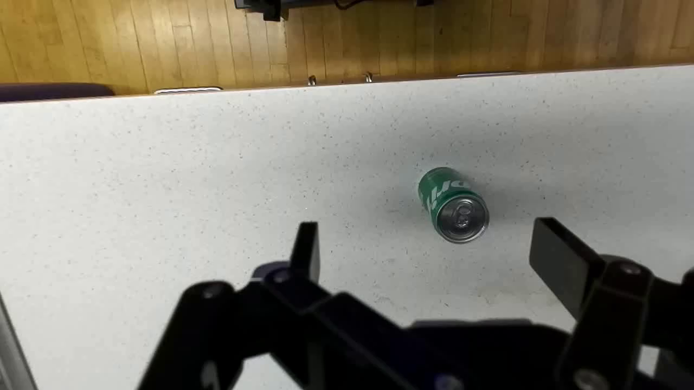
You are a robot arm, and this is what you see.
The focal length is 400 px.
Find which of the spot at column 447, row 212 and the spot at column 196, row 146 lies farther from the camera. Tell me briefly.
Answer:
That's the spot at column 196, row 146.
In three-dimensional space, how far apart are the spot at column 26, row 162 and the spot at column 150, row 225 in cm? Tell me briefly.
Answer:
Straight line: 16.0 cm.
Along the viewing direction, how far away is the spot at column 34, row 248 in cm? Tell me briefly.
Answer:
Somewhere near 51.7 cm.
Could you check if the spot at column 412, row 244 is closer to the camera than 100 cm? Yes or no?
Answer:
yes
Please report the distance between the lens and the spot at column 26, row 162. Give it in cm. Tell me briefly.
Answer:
The spot at column 26, row 162 sits about 48.0 cm away.
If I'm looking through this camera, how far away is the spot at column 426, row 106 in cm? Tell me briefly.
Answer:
Approximately 46.7 cm.
